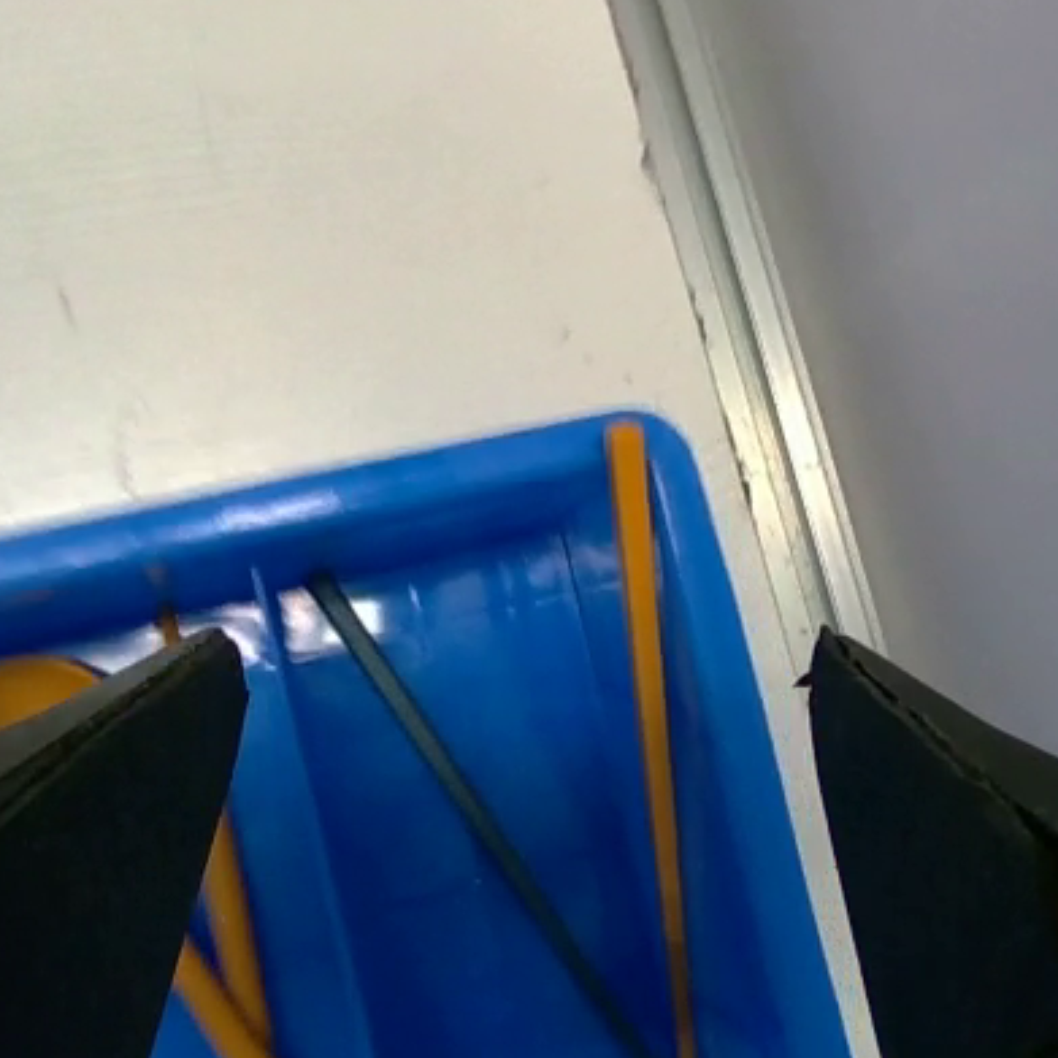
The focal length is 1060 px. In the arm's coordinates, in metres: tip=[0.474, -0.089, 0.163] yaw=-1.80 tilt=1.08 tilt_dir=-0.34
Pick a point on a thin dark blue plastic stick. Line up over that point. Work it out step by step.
Thin dark blue plastic stick: pixel (326, 585)
Spot straight below the gripper: (434, 695)
Offset right in the picture ≈ -0.030 m
Offset up in the picture ≈ 0.027 m
Picture right, in the arm's axes = (cos(yaw), sin(yaw)) = (cos(-1.80), sin(-1.80)) = (-0.227, -0.974)
Picture up, in the arm's axes = (-sin(yaw), cos(yaw)) = (0.974, -0.227)
Move = offset right × picture right + offset up × picture up = -0.030 × (-0.227, -0.974) + 0.027 × (0.974, -0.227) = (0.033, 0.023) m
Goal = tip + move = (0.474, -0.089) + (0.033, 0.023) = (0.507, -0.066) m
Distance to move = √(0.033² + 0.023²) = 0.040 m
Lined up already (within 0.02 m)? 0.040 ≥ 0.02, so no
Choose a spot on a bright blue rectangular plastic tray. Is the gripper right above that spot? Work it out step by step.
Bright blue rectangular plastic tray: pixel (439, 1040)
Spot straight below the gripper: (434, 695)
Offset right in the picture ≈ 0.004 m
Offset up in the picture ≈ -0.088 m
Picture right, in the arm's axes = (cos(yaw), sin(yaw)) = (cos(-1.80), sin(-1.80)) = (-0.227, -0.974)
Picture up, in the arm's axes = (-sin(yaw), cos(yaw)) = (0.974, -0.227)
Move = offset right × picture right + offset up × picture up = 0.004 × (-0.227, -0.974) + (-0.088) × (0.974, -0.227) = (-0.087, 0.016) m
Goal = tip + move = (0.474, -0.089) + (-0.087, 0.016) = (0.387, -0.073) m
Distance to move = √((-0.087)² + 0.016²) = 0.088 m
Lined up (within 0.02 m)? 0.088 ≥ 0.02, so no
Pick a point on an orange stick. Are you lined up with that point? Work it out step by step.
Orange stick: pixel (626, 442)
Spot straight below the gripper: (434, 695)
Offset right in the picture ≈ 0.030 m
Offset up in the picture ≈ 0.048 m
Picture right, in the arm's axes = (cos(yaw), sin(yaw)) = (cos(-1.80), sin(-1.80)) = (-0.227, -0.974)
Picture up, in the arm's axes = (-sin(yaw), cos(yaw)) = (0.974, -0.227)
Move = offset right × picture right + offset up × picture up = 0.030 × (-0.227, -0.974) + 0.048 × (0.974, -0.227) = (0.040, -0.040) m
Goal = tip + move = (0.474, -0.089) + (0.040, -0.040) = (0.514, -0.129) m
Distance to move = √(0.040² + (-0.040)²) = 0.057 m
Lined up (within 0.02 m)? 0.057 ≥ 0.02, so no
